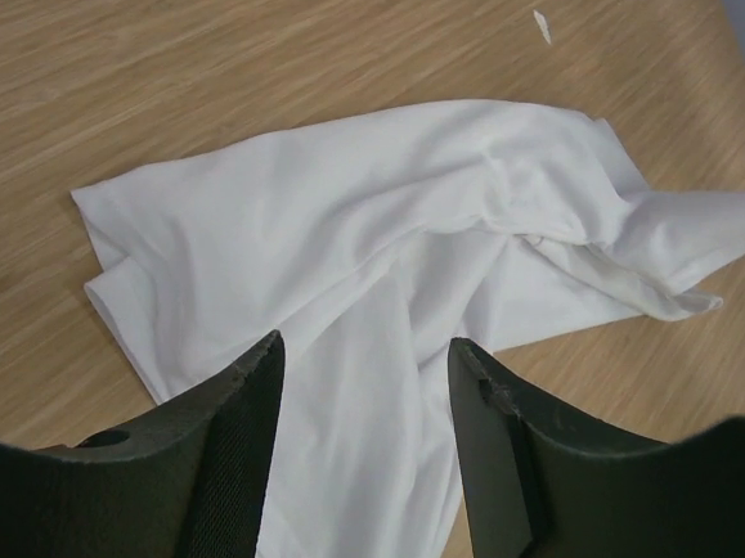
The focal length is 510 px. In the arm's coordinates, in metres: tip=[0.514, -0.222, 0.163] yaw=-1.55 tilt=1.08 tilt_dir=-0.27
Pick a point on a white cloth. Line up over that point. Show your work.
White cloth: pixel (381, 234)
Going straight down, the gripper lands at: (245, 344)
Error right in the image ≈ 0.068 m
Error up in the image ≈ 0.063 m
Image right, in the arm's axes = (cos(yaw), sin(yaw)) = (cos(-1.55), sin(-1.55)) = (0.021, -1.000)
Image up, in the arm's axes = (-sin(yaw), cos(yaw)) = (1.000, 0.021)
Move = error right × image right + error up × image up = 0.068 × (0.021, -1.000) + 0.063 × (1.000, 0.021) = (0.064, -0.067) m
Goal = tip + move = (0.514, -0.222) + (0.064, -0.067) = (0.578, -0.289) m
Length of the move = √(0.064² + (-0.067)²) = 0.093 m
Lined up to begin with (within 0.02 m)? 0.093 ≥ 0.02, so no
